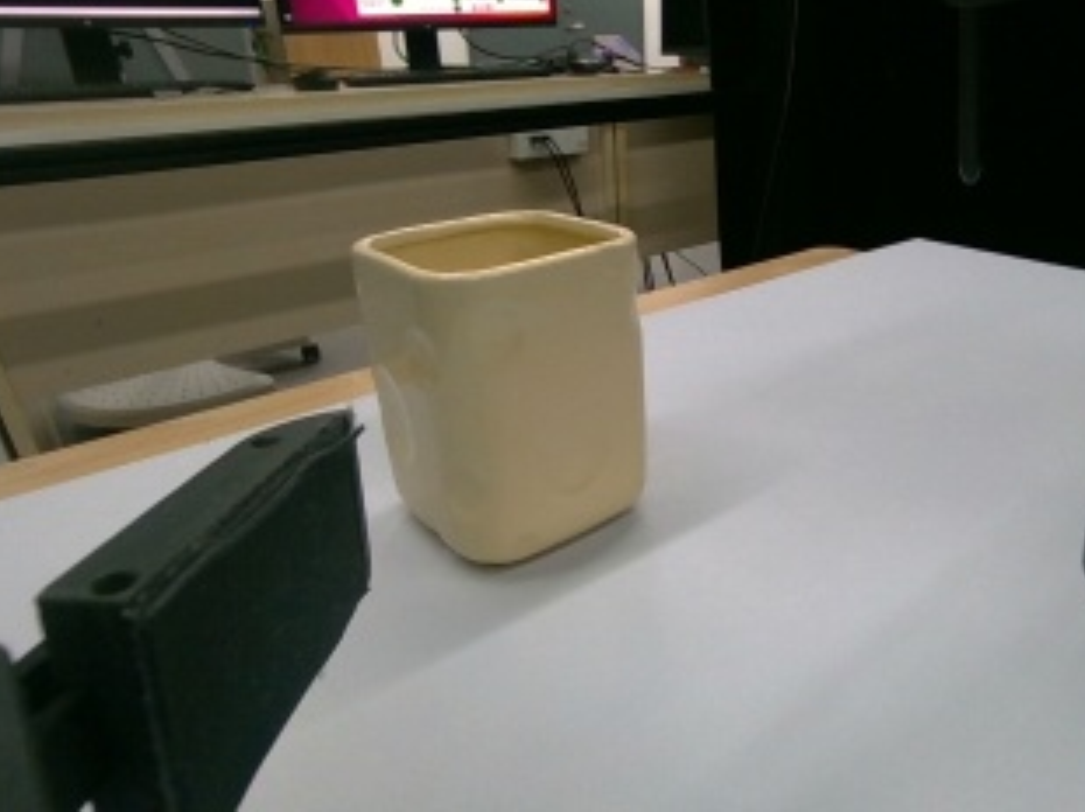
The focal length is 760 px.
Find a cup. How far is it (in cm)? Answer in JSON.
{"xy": [505, 383], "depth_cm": 23.8}
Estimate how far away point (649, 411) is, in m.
0.387
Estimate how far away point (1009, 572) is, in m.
0.261
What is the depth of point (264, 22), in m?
1.524
